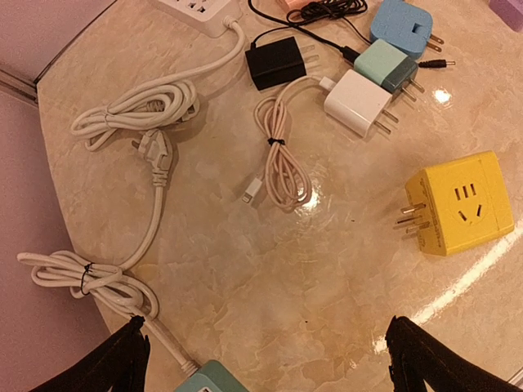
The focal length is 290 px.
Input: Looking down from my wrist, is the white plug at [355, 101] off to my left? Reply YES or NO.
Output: NO.
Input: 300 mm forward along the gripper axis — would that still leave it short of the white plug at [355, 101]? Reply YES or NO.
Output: NO.
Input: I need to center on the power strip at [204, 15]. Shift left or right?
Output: left
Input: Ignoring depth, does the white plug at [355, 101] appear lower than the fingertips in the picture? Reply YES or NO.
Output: NO.
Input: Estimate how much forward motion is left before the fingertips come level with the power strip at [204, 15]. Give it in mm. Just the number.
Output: 254
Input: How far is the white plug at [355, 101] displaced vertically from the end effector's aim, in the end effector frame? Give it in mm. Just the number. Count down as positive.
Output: -61
